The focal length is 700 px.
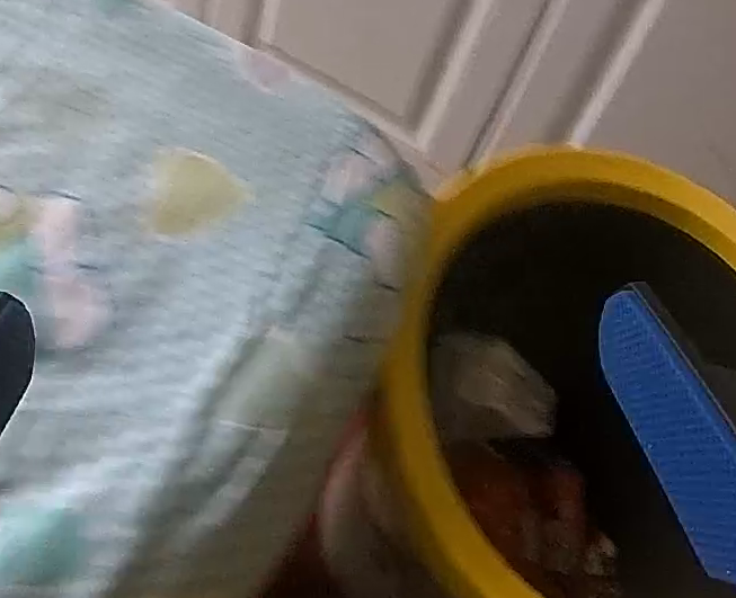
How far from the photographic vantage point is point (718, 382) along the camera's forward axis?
0.091 m

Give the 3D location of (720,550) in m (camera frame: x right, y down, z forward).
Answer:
(0.046, 0.036, 0.079)

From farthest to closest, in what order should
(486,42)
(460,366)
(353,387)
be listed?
(486,42), (460,366), (353,387)

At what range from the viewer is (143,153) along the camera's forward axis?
21.9cm

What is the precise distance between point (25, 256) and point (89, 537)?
0.086 metres

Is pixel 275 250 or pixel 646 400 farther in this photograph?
pixel 275 250

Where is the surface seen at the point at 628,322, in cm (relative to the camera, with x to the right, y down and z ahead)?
(4.3, 0.6, 11.1)

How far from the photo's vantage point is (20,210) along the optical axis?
0.634 feet

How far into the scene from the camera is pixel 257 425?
18.0 cm

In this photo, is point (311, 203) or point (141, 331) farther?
point (311, 203)

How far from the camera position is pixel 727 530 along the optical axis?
78 millimetres

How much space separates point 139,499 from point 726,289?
1.135ft

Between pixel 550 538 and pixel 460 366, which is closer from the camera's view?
pixel 460 366

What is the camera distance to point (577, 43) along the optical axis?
647mm

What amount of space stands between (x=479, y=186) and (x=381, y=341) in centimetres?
13.0

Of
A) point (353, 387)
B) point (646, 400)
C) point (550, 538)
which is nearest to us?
point (646, 400)

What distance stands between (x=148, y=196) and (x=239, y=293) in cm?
4.5

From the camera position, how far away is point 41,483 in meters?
0.152

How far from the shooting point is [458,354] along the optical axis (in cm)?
41.2

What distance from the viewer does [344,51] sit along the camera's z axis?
0.787 meters

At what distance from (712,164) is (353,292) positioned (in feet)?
1.976

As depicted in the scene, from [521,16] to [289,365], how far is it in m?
0.580

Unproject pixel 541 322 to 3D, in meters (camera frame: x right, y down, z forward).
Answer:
(0.108, 0.018, 0.428)
